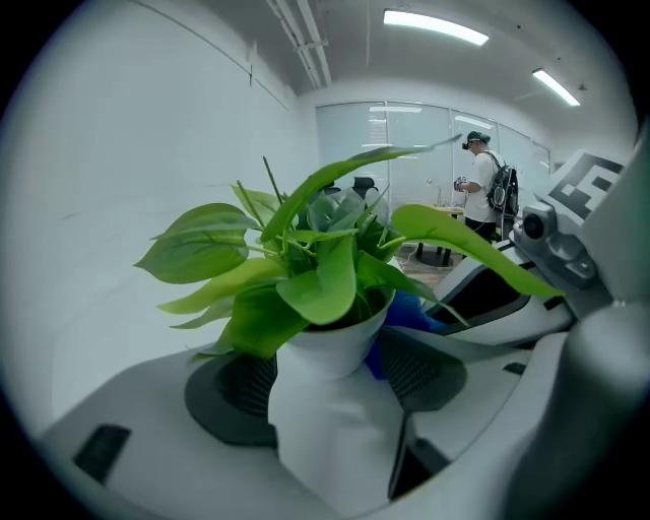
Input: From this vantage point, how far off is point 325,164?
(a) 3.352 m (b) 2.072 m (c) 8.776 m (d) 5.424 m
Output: b
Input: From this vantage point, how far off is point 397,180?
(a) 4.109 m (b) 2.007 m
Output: b
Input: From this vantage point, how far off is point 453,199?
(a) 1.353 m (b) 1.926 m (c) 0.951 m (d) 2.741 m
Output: b
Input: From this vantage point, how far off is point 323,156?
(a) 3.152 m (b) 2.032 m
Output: b
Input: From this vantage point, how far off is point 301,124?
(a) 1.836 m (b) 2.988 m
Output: a
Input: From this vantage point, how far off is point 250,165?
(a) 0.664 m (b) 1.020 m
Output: b
